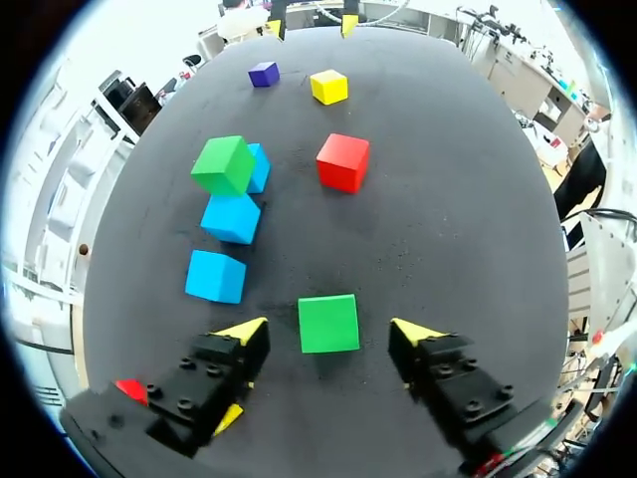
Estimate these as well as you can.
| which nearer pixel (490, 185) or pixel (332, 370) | pixel (332, 370) |
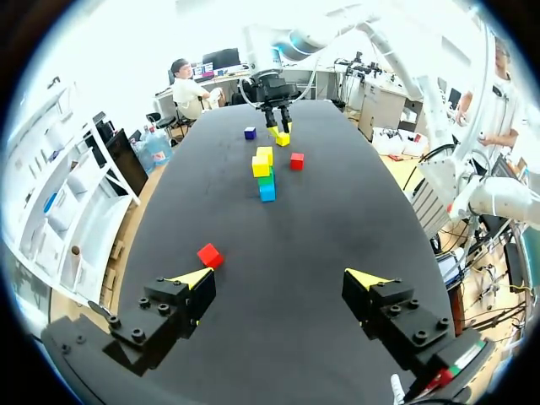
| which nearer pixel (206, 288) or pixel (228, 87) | pixel (206, 288) |
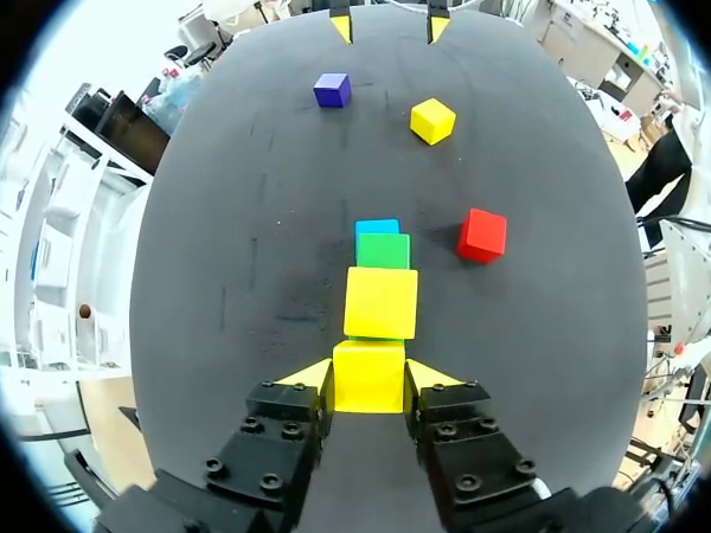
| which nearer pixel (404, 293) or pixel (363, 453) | pixel (404, 293) |
